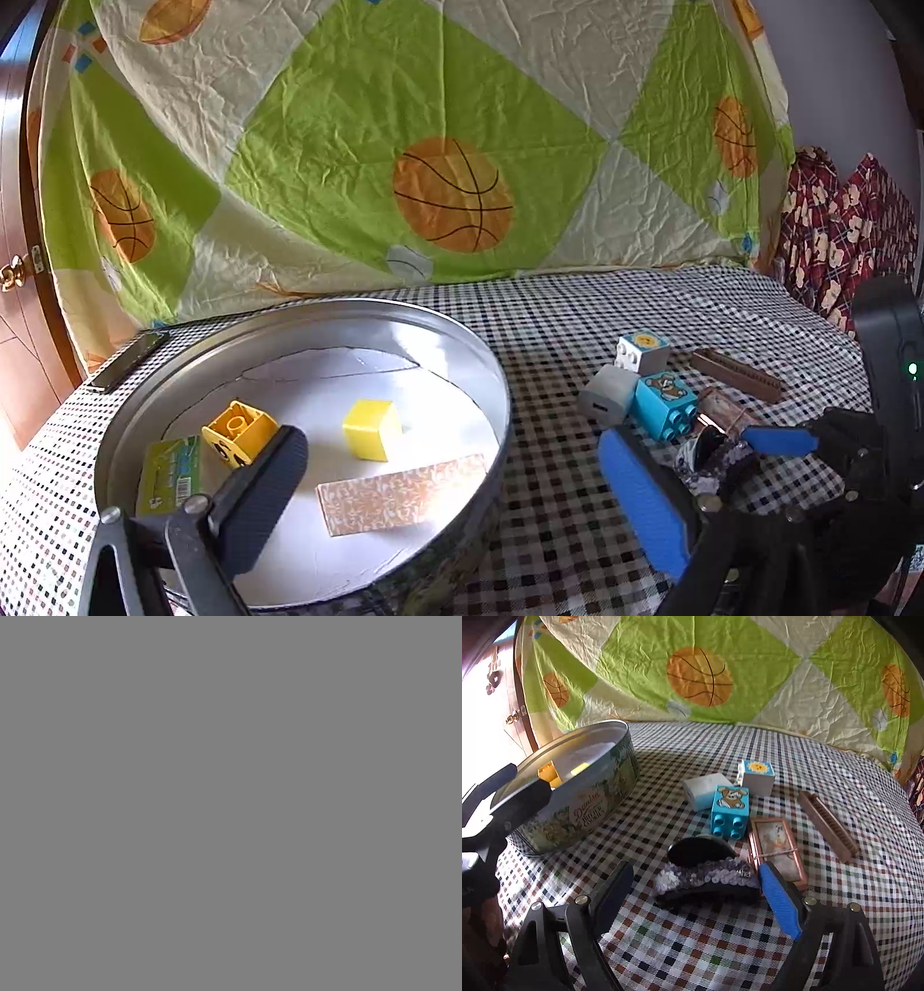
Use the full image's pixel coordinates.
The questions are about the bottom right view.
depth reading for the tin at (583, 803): 5.9 inches
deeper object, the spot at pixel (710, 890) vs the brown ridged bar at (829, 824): The brown ridged bar at (829, 824)
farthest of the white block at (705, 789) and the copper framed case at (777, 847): The white block
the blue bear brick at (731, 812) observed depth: 5.6 inches
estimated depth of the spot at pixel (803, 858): 5.5 inches
